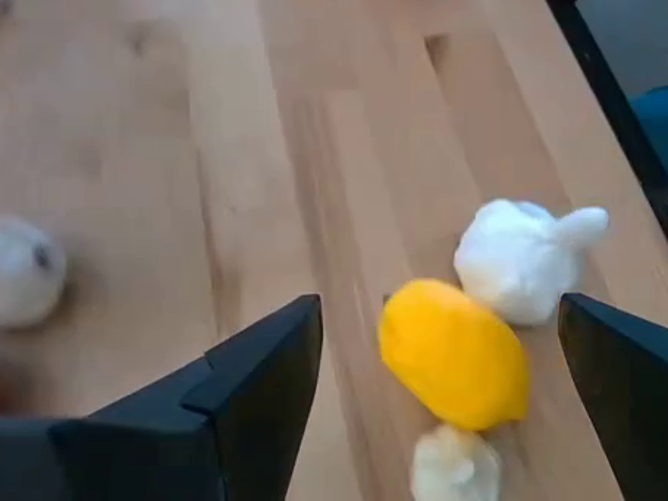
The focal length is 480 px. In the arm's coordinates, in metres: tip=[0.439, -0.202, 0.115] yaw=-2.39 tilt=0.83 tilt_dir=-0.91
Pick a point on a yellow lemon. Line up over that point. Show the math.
Yellow lemon: pixel (449, 345)
Going straight down, the gripper lands at: (403, 390)
Error right in the image ≈ 0.016 m
Error up in the image ≈ 0.013 m
Image right, in the arm's axes = (cos(yaw), sin(yaw)) = (cos(-2.39), sin(-2.39)) = (-0.731, -0.683)
Image up, in the arm's axes = (-sin(yaw), cos(yaw)) = (0.683, -0.731)
Move = error right · image right + error up · image up = 0.016 · (-0.731, -0.683) + 0.013 · (0.683, -0.731) = (-0.003, -0.020) m
Target = tip + move = (0.439, -0.202) + (-0.003, -0.020) = (0.436, -0.222) m
Distance to move = √((-0.003)² + (-0.020)²) = 0.02022 m
Already lined up (within 0.02 m)? 0.02022 ≥ 0.02, so no
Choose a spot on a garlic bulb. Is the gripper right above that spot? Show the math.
Garlic bulb: pixel (457, 465)
Going straight down, the gripper lands at: (403, 390)
Error right in the image ≈ 0.021 m
Error up in the image ≈ -0.026 m
Image right, in the arm's axes = (cos(yaw), sin(yaw)) = (cos(-2.39), sin(-2.39)) = (-0.731, -0.683)
Image up, in the arm's axes = (-sin(yaw), cos(yaw)) = (0.683, -0.731)
Move = error right · image right + error up · image up = 0.021 · (-0.731, -0.683) + (-0.026) · (0.683, -0.731) = (-0.033, 0.005) m
Target = tip + move = (0.439, -0.202) + (-0.033, 0.005) = (0.406, -0.197) m
Distance to move = √((-0.033)² + 0.005²) = 0.033 m
Lined up (within 0.02 m)? 0.033 ≥ 0.02, so no
